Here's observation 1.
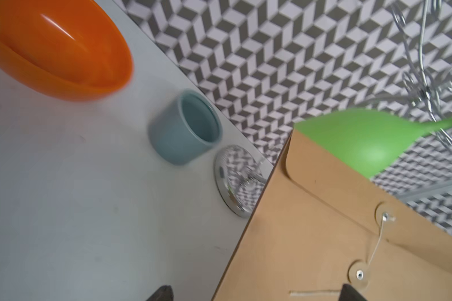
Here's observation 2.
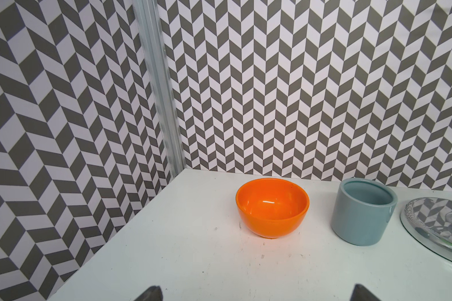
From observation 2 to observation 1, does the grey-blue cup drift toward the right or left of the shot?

left

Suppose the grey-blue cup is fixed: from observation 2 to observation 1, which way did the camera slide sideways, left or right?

right

